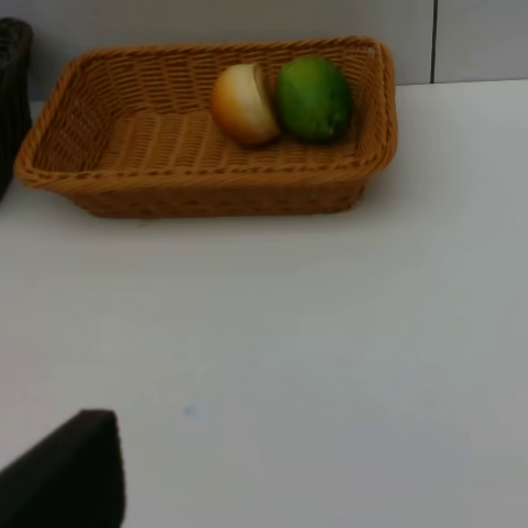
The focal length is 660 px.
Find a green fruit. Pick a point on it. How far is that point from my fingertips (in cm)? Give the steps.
Where the fingertips would meet: pixel (355, 438), depth ≈ 12.0 cm
Green fruit: pixel (314, 94), depth ≈ 54.6 cm
Forward = object depth − fingertip depth = 54.6 − 12.0 = 42.6 cm
Right of the fingertips ≈ -1.7 cm
Down from the fingertips ≈ -17.4 cm
Straight-line distance = √(forward² + right² + down²) = √(42.6² + (-1.7)² + (-17.4)²) = 46.0 cm
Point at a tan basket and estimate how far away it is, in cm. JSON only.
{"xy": [125, 140], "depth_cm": 60.9}
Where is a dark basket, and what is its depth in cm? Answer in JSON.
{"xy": [3, 37], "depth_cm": 59.1}
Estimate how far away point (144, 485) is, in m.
0.395
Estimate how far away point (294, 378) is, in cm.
43.6
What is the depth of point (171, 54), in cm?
60.5
